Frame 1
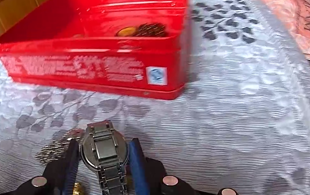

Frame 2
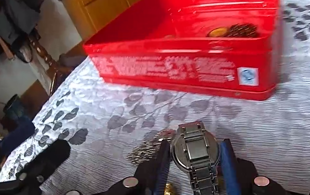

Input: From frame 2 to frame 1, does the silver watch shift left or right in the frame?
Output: left
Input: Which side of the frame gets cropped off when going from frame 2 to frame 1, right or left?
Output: left
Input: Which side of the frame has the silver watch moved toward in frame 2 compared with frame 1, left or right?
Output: right
